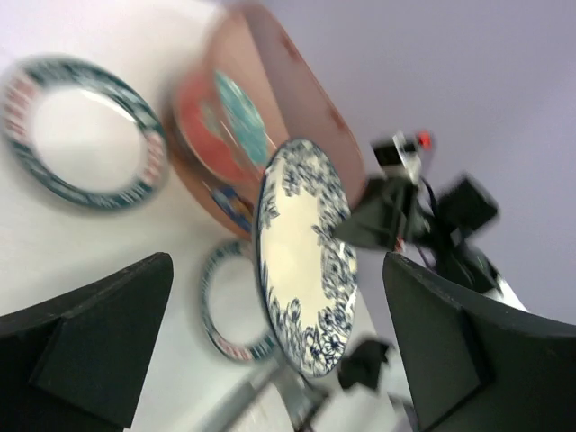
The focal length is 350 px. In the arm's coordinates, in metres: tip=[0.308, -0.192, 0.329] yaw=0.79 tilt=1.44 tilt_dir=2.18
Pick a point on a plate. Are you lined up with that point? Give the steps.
Plate: at (307, 269)
Going straight down, the gripper lands at: (9, 335)
Offset right in the picture ≈ 0.152 m
Offset up in the picture ≈ 0.054 m
Picture right, in the arm's axes = (cos(yaw), sin(yaw)) = (cos(0.79), sin(0.79)) = (0.704, 0.710)
Picture up, in the arm's axes = (-sin(yaw), cos(yaw)) = (-0.710, 0.704)
Move = offset right × picture right + offset up × picture up = 0.152 × (0.704, 0.710) + 0.054 × (-0.710, 0.704) = (0.069, 0.146) m
New position = tip + move = (0.308, -0.192) + (0.069, 0.146) = (0.377, -0.046) m
Distance to move = √(0.069² + 0.146²) = 0.161 m
Lined up (within 0.02 m)? 0.161 ≥ 0.02, so no
